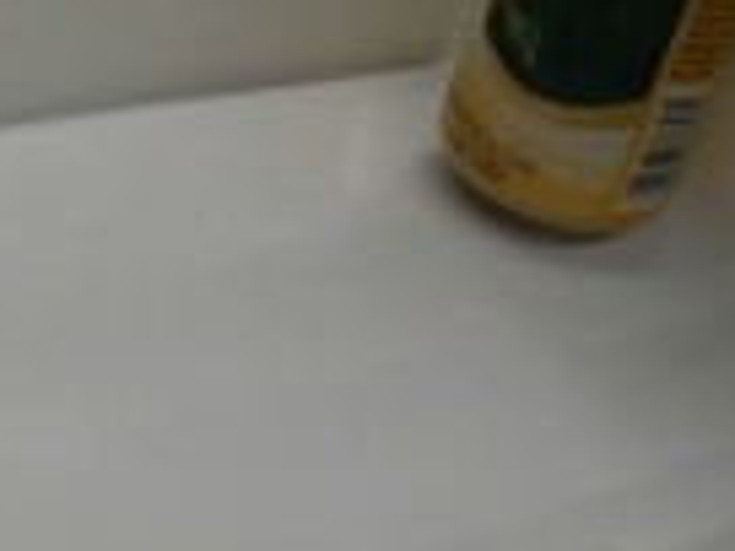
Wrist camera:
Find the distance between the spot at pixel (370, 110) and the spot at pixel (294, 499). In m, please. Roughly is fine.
About 0.15m, straight-line.
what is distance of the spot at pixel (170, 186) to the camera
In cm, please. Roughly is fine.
The depth is 29cm.
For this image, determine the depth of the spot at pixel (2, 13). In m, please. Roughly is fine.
Roughly 0.28m from the viewpoint.
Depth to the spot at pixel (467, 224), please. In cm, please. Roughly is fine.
Roughly 30cm.
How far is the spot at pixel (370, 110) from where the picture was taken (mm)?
Its depth is about 337mm.
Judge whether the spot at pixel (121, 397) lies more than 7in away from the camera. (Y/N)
Y
